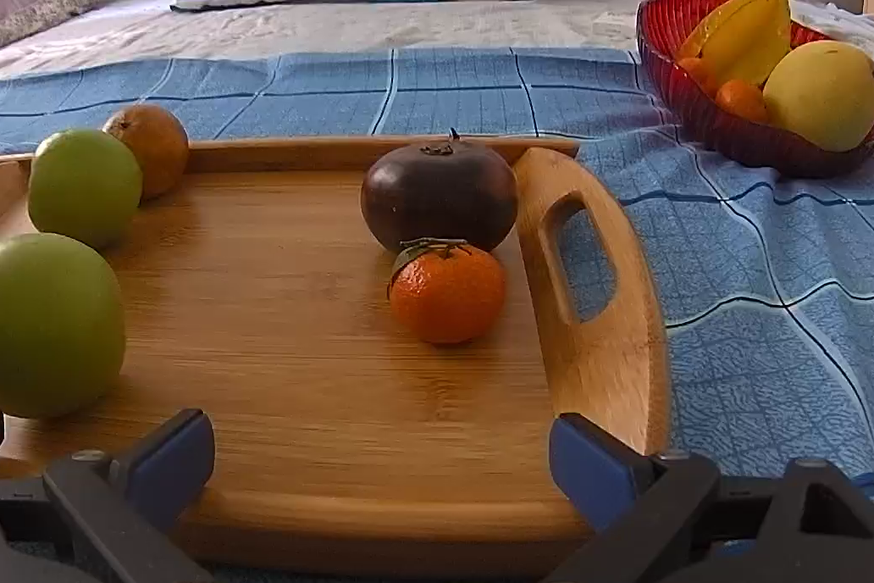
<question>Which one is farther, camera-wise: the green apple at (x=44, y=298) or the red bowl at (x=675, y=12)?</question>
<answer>The red bowl</answer>
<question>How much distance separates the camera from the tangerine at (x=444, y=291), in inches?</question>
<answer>About 8.3 inches</answer>
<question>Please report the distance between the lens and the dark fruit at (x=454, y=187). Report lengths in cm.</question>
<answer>About 24.1 centimeters</answer>
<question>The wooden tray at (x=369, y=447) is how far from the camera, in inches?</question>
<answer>About 7.3 inches</answer>
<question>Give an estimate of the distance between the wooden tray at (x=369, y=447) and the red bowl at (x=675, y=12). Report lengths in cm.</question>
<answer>About 45.1 centimeters</answer>
